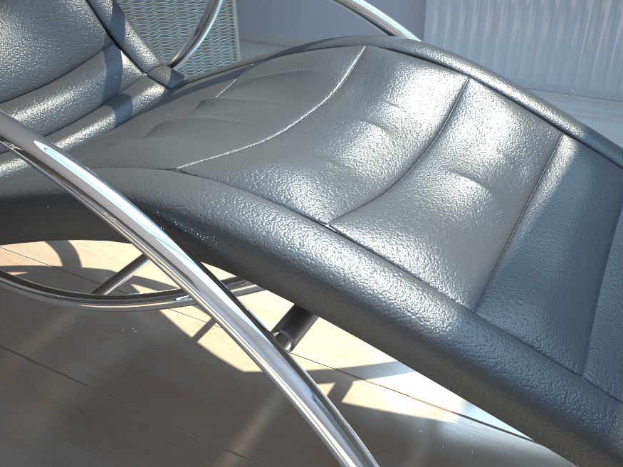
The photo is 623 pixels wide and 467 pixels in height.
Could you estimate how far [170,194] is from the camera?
0.69 m

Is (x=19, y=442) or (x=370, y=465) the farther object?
(x=19, y=442)

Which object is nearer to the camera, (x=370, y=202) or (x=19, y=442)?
(x=370, y=202)

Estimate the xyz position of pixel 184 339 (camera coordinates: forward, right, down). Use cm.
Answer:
(130, -26, 22)

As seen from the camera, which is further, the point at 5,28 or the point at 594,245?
the point at 5,28

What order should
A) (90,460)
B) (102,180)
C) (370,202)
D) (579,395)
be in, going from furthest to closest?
(90,460) → (370,202) → (102,180) → (579,395)

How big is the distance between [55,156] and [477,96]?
680mm

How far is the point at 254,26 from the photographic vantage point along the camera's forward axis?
3.07 metres

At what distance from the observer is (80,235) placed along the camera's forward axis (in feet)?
2.52

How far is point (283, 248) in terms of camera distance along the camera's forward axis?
644 mm

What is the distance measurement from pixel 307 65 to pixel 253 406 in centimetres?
62

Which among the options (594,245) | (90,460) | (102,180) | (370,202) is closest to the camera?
(102,180)

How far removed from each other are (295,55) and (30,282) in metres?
0.61

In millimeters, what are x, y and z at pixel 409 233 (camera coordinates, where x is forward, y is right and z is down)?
(723, 112, 0)

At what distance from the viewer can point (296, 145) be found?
0.86 metres

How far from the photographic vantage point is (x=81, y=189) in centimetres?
65

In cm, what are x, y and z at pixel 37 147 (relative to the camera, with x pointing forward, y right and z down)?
(66, -29, -9)

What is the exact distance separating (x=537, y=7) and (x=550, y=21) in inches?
2.7

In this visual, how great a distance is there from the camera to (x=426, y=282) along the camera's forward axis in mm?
673

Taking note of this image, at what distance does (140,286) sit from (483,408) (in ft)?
3.31

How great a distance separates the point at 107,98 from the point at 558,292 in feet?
3.38

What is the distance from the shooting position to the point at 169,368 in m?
1.24

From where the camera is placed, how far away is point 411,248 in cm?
70
